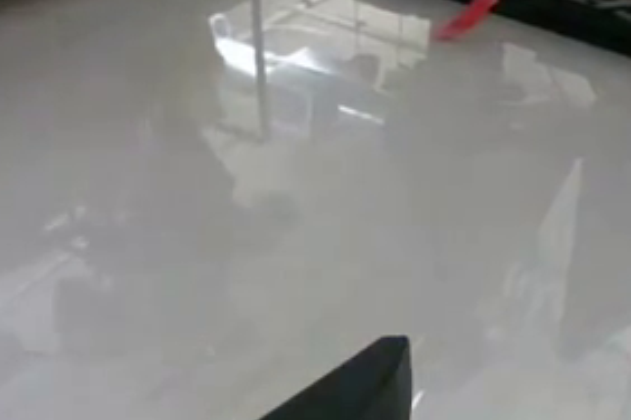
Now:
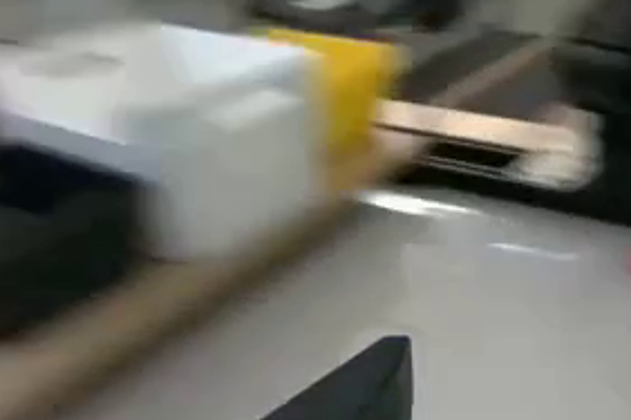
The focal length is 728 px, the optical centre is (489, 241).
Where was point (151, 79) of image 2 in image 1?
out of view
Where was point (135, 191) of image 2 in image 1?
out of view
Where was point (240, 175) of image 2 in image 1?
out of view
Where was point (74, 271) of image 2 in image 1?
out of view
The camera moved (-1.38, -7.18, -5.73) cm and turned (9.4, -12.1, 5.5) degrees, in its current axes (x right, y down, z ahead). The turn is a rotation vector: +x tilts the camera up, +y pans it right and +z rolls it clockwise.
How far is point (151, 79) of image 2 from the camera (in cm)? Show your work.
Same point in image 1: out of view, so can't triangulate
Estimated depth ≈ 52.9 cm
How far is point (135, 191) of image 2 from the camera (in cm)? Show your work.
Same point in image 1: out of view, so can't triangulate
Estimated depth ≈ 43.1 cm
